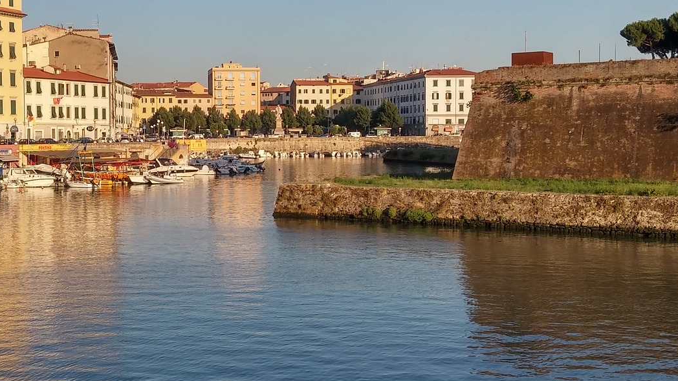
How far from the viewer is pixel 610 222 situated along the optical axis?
36718 mm

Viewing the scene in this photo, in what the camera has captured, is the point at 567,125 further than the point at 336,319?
Yes

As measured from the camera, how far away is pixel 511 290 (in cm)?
2602

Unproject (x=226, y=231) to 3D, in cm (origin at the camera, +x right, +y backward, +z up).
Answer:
(-515, -3983, -189)

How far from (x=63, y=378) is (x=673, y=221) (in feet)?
85.7

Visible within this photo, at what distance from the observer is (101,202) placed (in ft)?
186

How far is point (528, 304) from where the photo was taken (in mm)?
24149

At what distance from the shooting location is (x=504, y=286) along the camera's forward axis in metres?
26.5

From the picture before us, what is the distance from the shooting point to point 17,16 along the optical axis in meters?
75.8

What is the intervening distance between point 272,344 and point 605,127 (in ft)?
99.9

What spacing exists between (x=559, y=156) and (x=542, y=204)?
815 cm

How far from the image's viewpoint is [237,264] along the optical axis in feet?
100.0

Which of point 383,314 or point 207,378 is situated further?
point 383,314

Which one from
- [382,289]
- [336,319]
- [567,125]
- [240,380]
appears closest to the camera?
[240,380]

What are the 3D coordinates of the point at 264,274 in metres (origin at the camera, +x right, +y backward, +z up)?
(-2.41, -28.46, -2.72)

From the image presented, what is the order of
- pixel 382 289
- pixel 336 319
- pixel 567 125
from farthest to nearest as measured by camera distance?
pixel 567 125, pixel 382 289, pixel 336 319

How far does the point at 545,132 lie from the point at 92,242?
24.0 m

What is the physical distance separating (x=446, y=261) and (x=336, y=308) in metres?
8.48

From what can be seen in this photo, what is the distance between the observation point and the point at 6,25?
74966 millimetres

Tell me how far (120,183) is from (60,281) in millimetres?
46907

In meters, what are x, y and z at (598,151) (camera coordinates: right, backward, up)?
(12.58, -44.93, 1.94)

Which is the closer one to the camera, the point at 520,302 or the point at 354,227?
the point at 520,302

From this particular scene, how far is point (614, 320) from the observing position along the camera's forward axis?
2245cm
